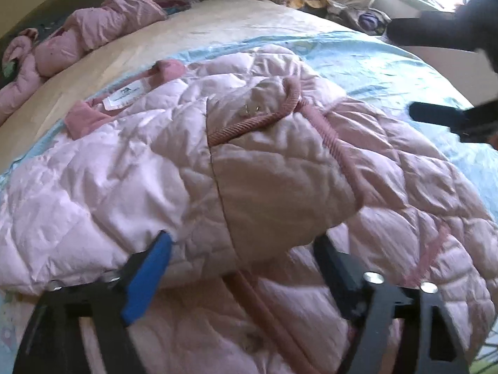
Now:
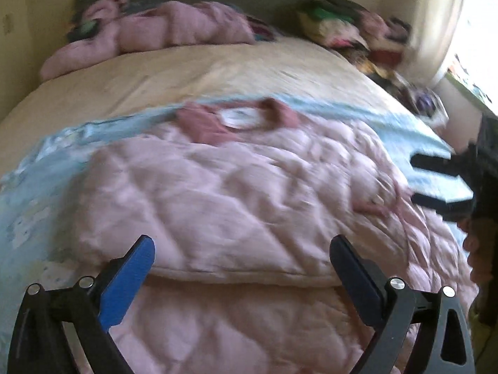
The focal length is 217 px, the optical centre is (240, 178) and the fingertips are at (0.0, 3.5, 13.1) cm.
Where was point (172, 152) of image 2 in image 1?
[35, 165]
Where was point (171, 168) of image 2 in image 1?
[27, 182]
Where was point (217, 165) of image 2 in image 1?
[60, 160]
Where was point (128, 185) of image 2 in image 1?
[4, 215]
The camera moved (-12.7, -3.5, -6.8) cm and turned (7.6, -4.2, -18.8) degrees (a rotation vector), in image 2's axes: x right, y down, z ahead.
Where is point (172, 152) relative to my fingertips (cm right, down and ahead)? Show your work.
Same point in image 1: (35, 165)
Lens distortion: too large to triangulate
Depth ≈ 26.5 cm
Right of the camera ≈ -8.8 cm
Down from the camera ≈ -3.4 cm
From the fingertips = (right, down, depth) - fingertips = (-8.8, -3.4, 26.5) - (0.0, 3.5, 13.1) = (-8.8, -6.9, 13.4) cm
Between the fingers? no
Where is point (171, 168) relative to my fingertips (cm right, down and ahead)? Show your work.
Same point in image 1: (27, 182)
Lens distortion: too large to triangulate
Depth ≈ 23.0 cm
Right of the camera ≈ -7.7 cm
Down from the camera ≈ -1.1 cm
From the fingertips = (right, down, depth) - fingertips = (-7.7, -1.1, 23.0) - (0.0, 3.5, 13.1) = (-7.7, -4.6, 9.9) cm
Between the fingers? no
